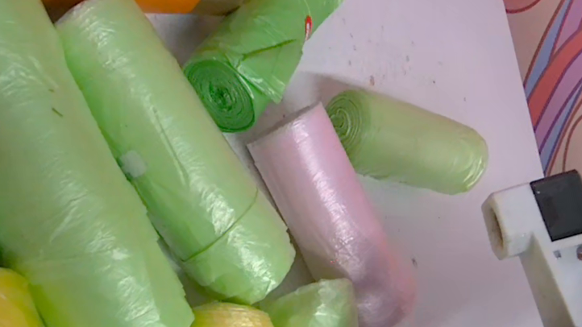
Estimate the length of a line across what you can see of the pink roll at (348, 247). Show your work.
Physical size ≈ 12.7 cm
Edge pixels: (280, 125), (392, 326)
Size in the image = √((392 - 280)² + (326 - 125)²) = 230 px
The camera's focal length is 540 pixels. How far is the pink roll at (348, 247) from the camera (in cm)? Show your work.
Distance from the camera = focal length · physical size / size in the image = 540 · 12.7 / 230 = 29.8 cm
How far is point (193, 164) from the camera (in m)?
0.230
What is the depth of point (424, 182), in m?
0.398
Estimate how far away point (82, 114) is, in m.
0.194
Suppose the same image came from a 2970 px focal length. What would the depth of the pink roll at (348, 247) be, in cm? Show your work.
Distance from the camera = focal length · physical size / size in the image = 2970 · 12.7 / 230 = 164.0 cm
